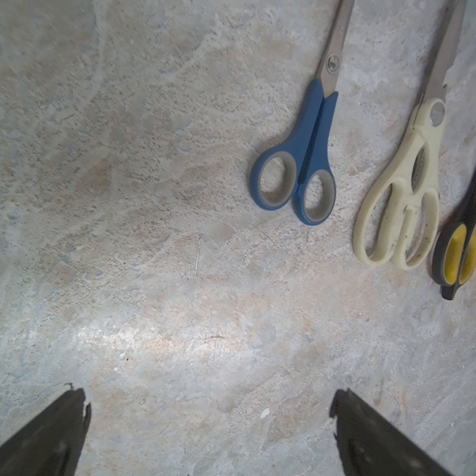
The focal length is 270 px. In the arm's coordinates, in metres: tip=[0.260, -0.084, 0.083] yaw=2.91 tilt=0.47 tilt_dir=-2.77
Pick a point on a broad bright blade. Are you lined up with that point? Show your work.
Broad bright blade: pixel (447, 52)
Going straight down, the gripper lands at: (164, 312)
Offset right in the image ≈ 0.207 m
Offset up in the image ≈ 0.159 m
Image right, in the arm's axes = (cos(yaw), sin(yaw)) = (cos(2.91), sin(2.91)) = (-0.973, 0.230)
Image up, in the arm's axes = (-sin(yaw), cos(yaw)) = (-0.230, -0.973)
Move = offset right · image right + offset up · image up = 0.207 · (-0.973, 0.230) + 0.159 · (-0.230, -0.973) = (-0.238, -0.107) m
New position = tip + move = (0.260, -0.084) + (-0.238, -0.107) = (0.022, -0.191) m
Distance to move = √((-0.238)² + (-0.107)²) = 0.261 m
Lined up (within 0.02 m)? 0.261 ≥ 0.02, so no
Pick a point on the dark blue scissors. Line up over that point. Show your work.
Dark blue scissors: pixel (302, 152)
Going straight down, the gripper lands at: (164, 312)
Offset right in the image ≈ 0.085 m
Offset up in the image ≈ 0.089 m
Image right, in the arm's axes = (cos(yaw), sin(yaw)) = (cos(2.91), sin(2.91)) = (-0.973, 0.230)
Image up, in the arm's axes = (-sin(yaw), cos(yaw)) = (-0.230, -0.973)
Move = offset right · image right + offset up · image up = 0.085 · (-0.973, 0.230) + 0.089 · (-0.230, -0.973) = (-0.103, -0.067) m
New position = tip + move = (0.260, -0.084) + (-0.103, -0.067) = (0.157, -0.151) m
Distance to move = √((-0.103)² + (-0.067)²) = 0.123 m
Lined up already (within 0.02 m)? 0.123 ≥ 0.02, so no
